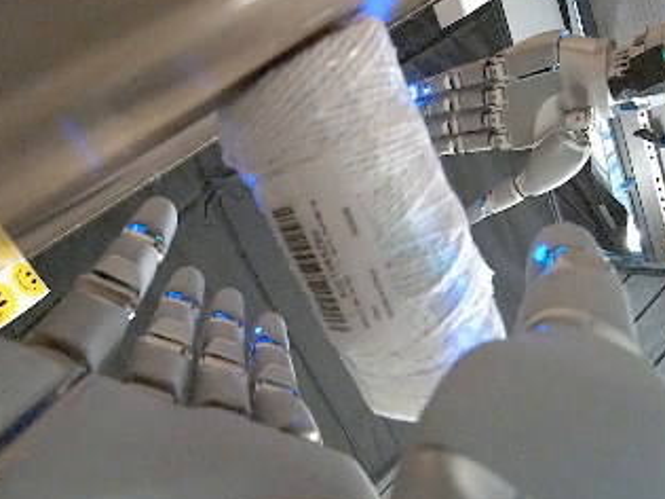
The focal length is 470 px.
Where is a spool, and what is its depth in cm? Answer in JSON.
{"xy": [376, 252], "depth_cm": 11.6}
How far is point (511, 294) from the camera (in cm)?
124.1
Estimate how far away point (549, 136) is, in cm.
46.0
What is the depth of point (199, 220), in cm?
86.2
